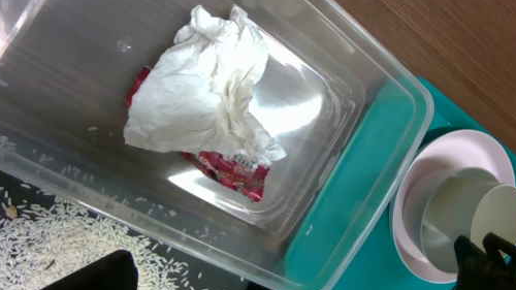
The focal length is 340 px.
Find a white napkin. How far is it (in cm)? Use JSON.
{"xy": [190, 117], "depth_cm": 25.5}
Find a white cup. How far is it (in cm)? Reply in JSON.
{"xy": [477, 206], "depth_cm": 30.5}
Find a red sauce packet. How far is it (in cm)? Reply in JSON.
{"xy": [238, 174], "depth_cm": 27.9}
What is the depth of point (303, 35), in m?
0.301
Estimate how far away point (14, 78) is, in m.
0.249
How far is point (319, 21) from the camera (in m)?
0.248
